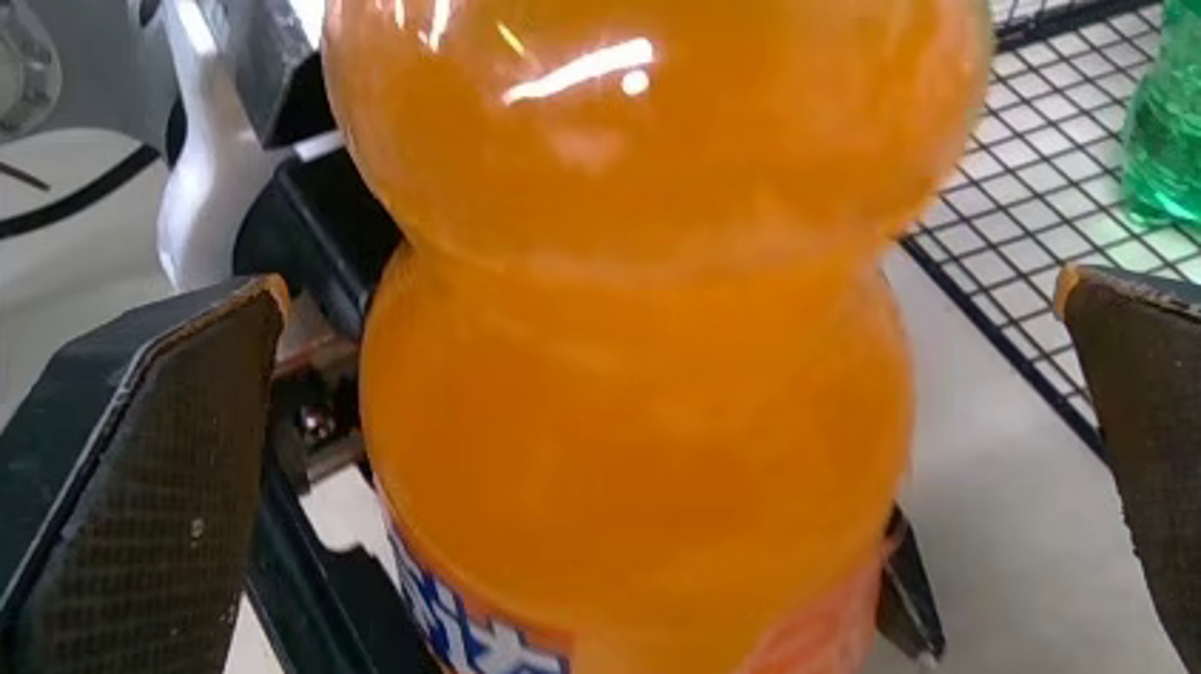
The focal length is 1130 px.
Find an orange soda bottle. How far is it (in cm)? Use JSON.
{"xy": [661, 38], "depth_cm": 7.9}
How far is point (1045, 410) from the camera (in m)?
0.263
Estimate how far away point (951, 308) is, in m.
0.292
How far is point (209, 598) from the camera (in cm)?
8.1
